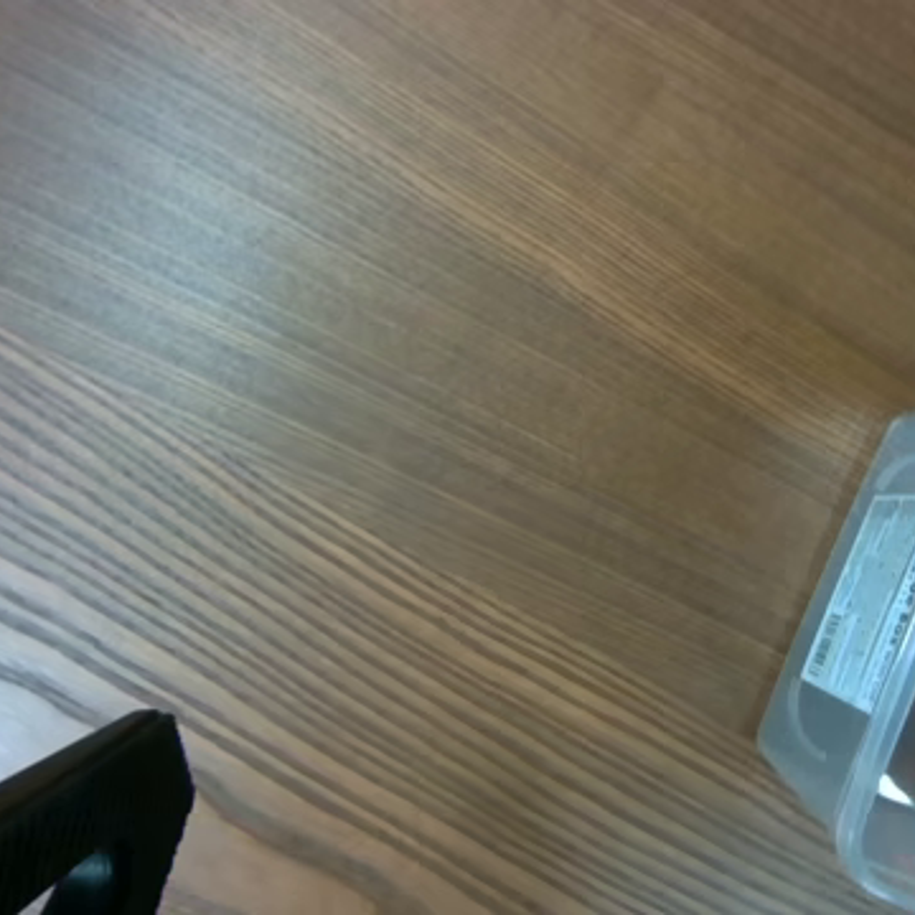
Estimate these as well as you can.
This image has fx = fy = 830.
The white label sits 0.235 m from the gripper's fingertips.
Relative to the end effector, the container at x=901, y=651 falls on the right.
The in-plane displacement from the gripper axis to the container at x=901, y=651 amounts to 0.102 m right and 0.099 m down.
